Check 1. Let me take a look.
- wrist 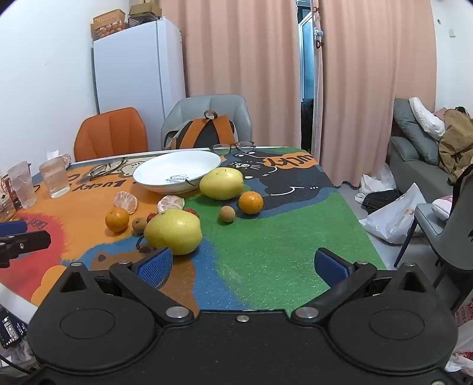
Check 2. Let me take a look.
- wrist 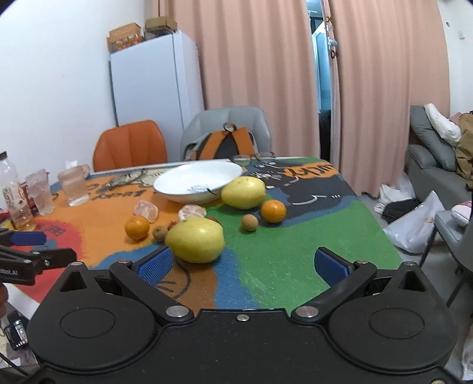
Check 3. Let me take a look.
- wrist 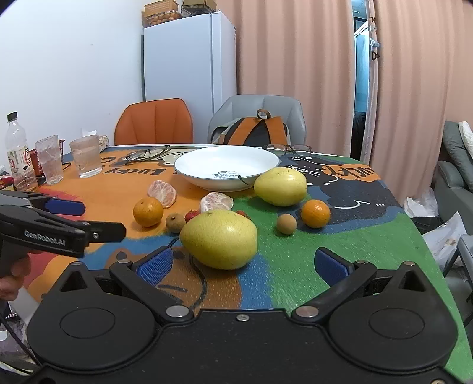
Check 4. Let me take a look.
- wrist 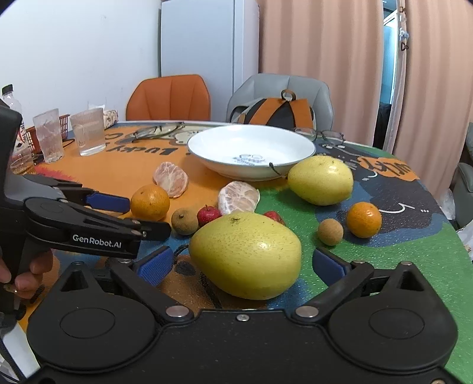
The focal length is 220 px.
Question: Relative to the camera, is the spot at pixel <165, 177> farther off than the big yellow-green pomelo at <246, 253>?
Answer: yes

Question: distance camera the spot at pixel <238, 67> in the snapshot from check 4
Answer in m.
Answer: about 1.059 m

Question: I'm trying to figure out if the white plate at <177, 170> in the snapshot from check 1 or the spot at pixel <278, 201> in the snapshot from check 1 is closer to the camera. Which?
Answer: the spot at pixel <278, 201> in the snapshot from check 1

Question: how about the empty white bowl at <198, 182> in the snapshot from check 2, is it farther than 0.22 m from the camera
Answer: yes

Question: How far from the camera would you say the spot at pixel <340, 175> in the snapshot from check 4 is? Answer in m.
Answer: about 0.231 m

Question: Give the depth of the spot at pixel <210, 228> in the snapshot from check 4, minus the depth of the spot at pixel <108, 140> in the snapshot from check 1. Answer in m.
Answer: -0.993 m

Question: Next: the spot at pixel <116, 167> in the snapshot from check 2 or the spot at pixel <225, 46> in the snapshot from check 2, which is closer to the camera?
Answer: the spot at pixel <116, 167> in the snapshot from check 2

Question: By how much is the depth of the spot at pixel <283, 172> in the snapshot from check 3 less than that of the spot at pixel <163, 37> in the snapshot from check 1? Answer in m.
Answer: 0.687 m

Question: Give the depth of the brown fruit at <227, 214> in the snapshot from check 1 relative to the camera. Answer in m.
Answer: about 0.341 m

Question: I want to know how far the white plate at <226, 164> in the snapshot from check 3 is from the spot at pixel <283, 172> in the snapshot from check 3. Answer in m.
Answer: about 0.199 m

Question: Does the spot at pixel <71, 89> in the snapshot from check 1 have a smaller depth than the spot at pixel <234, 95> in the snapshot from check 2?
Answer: yes

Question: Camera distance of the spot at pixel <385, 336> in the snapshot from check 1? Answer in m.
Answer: about 0.039 m

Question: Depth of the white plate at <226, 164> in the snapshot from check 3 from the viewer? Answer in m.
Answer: about 0.486 m

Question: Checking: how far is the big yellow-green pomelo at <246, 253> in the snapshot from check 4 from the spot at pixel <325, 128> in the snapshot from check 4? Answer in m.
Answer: about 0.789 m

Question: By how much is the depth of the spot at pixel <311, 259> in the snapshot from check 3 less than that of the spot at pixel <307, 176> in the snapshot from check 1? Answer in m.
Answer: 0.257 m

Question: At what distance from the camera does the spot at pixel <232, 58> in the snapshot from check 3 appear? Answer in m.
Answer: about 1.363 m

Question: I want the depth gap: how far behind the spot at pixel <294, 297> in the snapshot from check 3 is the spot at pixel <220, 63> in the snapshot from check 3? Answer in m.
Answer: about 0.919 m

